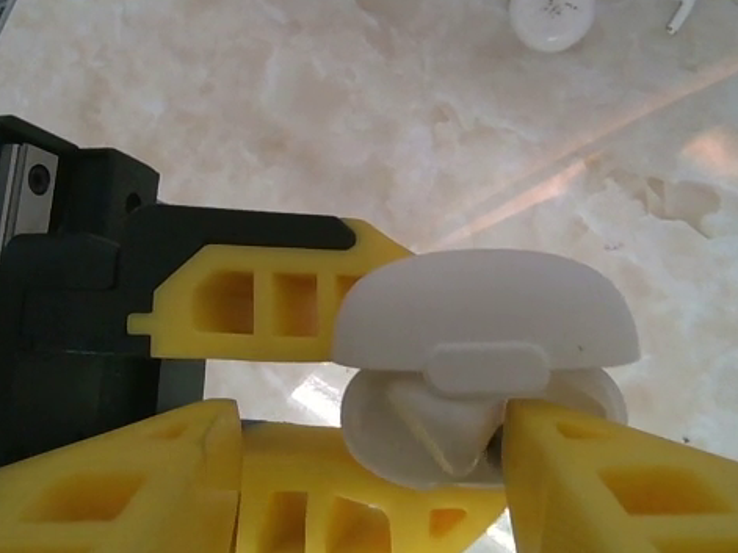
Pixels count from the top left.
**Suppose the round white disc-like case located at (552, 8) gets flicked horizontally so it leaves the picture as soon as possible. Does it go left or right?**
right

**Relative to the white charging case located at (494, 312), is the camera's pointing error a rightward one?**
no

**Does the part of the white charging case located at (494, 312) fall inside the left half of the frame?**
no

